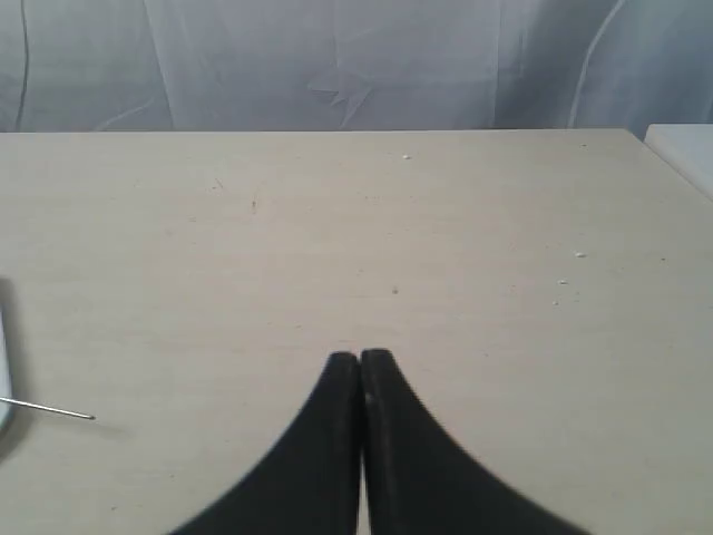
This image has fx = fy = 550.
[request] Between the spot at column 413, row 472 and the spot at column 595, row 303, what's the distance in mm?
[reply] Approximately 377 mm.
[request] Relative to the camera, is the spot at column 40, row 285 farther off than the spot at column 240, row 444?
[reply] Yep.
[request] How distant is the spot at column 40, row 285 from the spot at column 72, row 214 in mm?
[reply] It comes to 107 mm.
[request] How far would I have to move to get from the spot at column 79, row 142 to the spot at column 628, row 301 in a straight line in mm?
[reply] About 602 mm.
